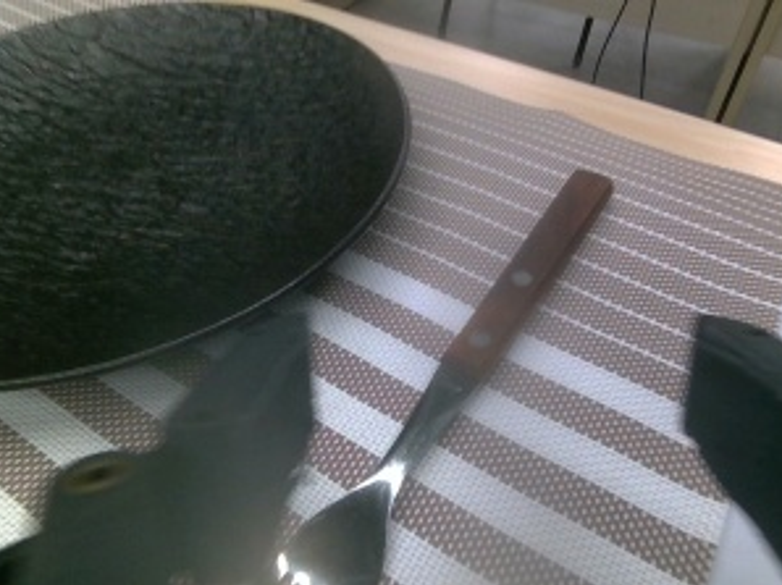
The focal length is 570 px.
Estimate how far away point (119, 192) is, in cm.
20.1
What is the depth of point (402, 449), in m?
0.147
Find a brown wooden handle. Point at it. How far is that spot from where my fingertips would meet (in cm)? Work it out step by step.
Where the fingertips would meet: pixel (493, 347), depth ≈ 11.2 cm
Brown wooden handle: pixel (523, 282), depth ≈ 17.9 cm
Ahead = object depth - fingertip depth = 17.9 - 11.2 = 6.7 cm
Right of the fingertips ≈ 1.5 cm
Down from the fingertips ≈ -1.7 cm
Total distance = √(ahead² + right² + down²) = √(6.7² + 1.5² + (-1.7)²) = 7.1 cm
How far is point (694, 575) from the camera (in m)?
0.129
